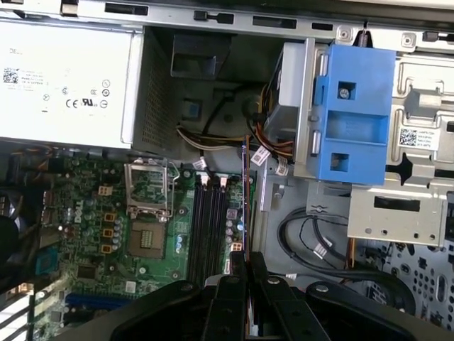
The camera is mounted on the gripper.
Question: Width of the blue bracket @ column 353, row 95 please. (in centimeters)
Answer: 4.5 centimeters

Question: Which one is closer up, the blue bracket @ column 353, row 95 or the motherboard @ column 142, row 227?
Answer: the blue bracket

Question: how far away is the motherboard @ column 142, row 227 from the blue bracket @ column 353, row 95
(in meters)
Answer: 0.256 meters

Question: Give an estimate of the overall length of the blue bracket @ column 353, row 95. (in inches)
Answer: 3.2 inches

